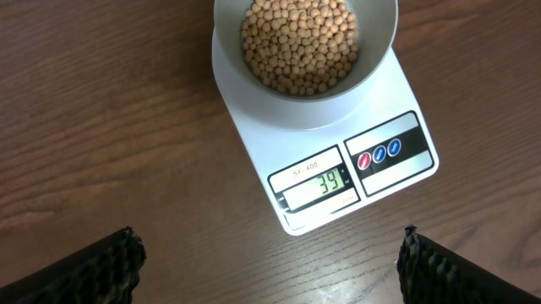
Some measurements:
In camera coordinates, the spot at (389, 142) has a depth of 24.0 cm.
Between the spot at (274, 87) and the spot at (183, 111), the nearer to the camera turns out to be the spot at (274, 87).
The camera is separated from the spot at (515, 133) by 25.7 cm.
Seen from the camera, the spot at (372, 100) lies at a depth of 23.7 cm.
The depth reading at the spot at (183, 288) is 26.0 cm.
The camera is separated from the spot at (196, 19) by 26.3 cm.
